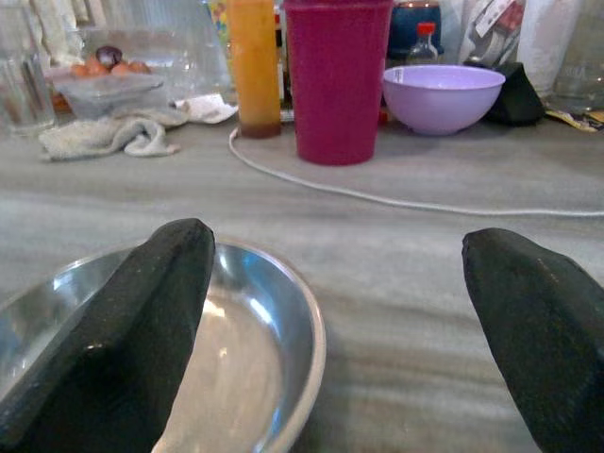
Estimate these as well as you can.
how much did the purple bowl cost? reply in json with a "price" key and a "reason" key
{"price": null, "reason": "can't tell what it cost from a photo"}
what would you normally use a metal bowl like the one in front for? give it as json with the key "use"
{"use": "holding or mixing food"}
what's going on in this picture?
two dark gripper fingers are over a grey surface with a shiny metal bowl, and behind them are a tall magenta container, a purple bowl, a white cord, a crumpled cloth and some other kitchen clutter.
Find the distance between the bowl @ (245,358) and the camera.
170 millimetres.
